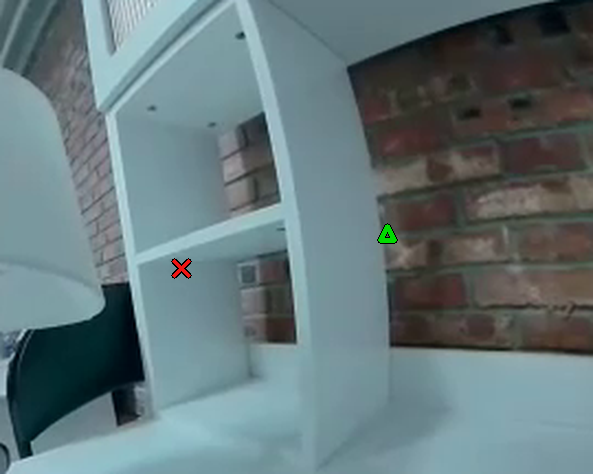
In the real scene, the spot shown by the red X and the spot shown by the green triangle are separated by 0.329m, point to point.
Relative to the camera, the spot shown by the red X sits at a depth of 0.510m.
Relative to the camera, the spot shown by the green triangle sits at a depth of 0.572m.
